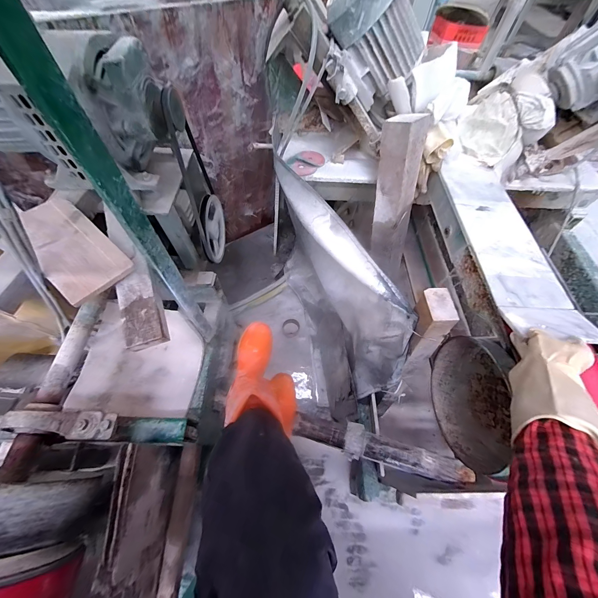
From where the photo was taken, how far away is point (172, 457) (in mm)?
679

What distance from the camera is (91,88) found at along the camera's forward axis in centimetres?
45.0

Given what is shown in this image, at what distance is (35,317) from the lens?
0.618 metres

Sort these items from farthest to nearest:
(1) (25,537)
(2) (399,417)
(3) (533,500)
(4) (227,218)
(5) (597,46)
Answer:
(4) (227,218) > (2) (399,417) > (5) (597,46) > (1) (25,537) > (3) (533,500)

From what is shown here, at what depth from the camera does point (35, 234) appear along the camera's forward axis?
512 millimetres

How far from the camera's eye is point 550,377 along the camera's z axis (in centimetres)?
31.3

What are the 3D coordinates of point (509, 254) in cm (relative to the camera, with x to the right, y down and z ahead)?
(44.9, -9.4, 55.3)

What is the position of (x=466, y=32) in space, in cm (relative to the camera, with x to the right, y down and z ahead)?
(92.1, -146.7, 142.4)

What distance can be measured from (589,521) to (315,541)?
229 millimetres

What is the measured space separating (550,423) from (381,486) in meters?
0.691

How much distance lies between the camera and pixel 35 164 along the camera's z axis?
740 mm

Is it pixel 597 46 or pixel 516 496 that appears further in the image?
pixel 597 46

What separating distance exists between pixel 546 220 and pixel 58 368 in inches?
65.28

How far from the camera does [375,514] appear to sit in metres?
0.923

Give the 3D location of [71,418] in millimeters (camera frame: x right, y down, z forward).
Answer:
(-436, 229, 496)

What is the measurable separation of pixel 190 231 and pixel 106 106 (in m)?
0.336

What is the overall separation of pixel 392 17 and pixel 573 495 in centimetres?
81.7

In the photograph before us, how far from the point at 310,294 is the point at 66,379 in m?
0.979

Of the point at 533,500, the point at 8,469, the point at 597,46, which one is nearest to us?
the point at 533,500

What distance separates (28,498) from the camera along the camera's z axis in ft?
1.215

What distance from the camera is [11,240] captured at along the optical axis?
0.381 m

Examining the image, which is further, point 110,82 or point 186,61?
point 186,61

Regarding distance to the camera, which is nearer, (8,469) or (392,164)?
(8,469)
